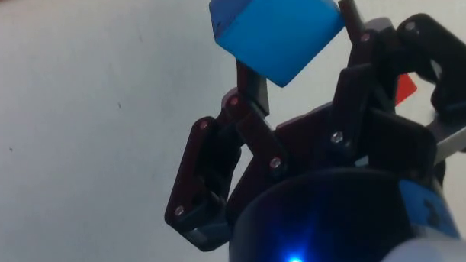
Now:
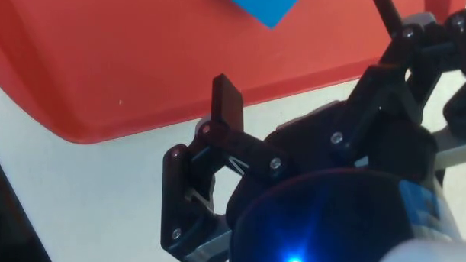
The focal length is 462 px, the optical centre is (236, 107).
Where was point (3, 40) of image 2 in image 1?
out of view
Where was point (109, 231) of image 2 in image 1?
out of view
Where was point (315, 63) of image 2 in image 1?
out of view
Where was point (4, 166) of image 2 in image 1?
out of view
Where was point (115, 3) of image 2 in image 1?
out of view
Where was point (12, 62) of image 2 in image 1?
out of view
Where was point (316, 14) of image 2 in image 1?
out of view
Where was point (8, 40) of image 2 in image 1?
out of view
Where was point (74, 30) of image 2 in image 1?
out of view
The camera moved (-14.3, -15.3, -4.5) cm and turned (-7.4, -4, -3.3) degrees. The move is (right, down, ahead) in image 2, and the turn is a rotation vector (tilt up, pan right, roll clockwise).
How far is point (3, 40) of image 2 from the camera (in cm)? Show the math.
Match in image 1: out of view, so can't triangulate
Estimated depth: about 35.1 cm
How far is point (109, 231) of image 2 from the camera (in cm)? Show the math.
Match in image 1: out of view, so can't triangulate
Estimated depth: about 51.1 cm
